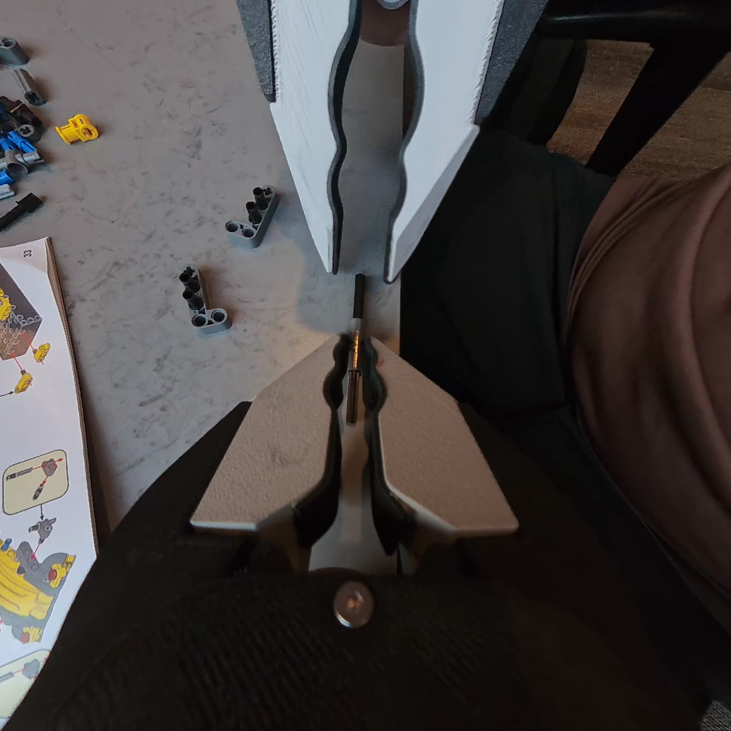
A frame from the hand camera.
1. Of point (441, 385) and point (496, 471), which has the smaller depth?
Point (496, 471)
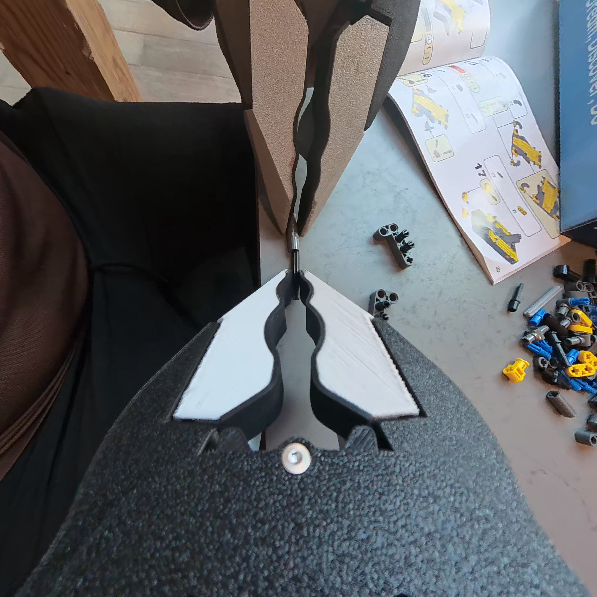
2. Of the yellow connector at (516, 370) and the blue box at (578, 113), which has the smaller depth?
The yellow connector
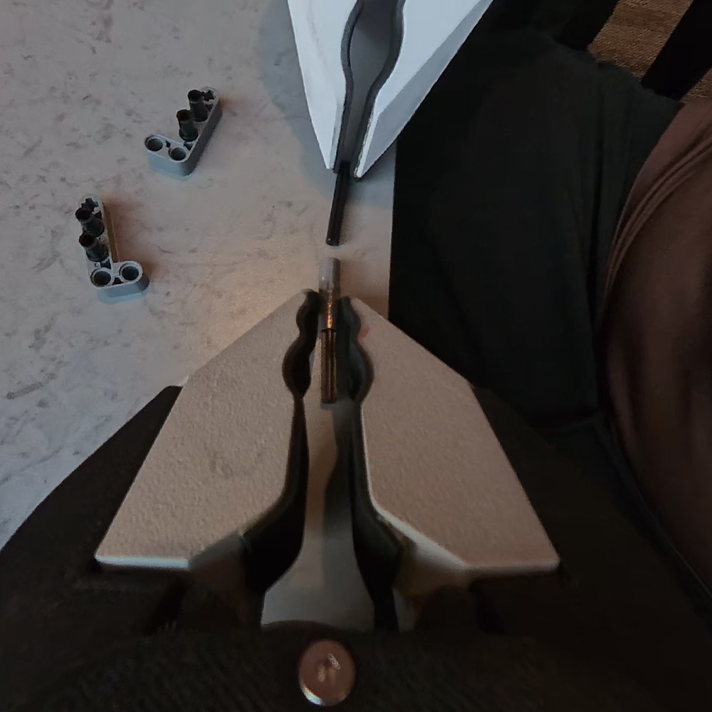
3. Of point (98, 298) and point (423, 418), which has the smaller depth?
Point (423, 418)
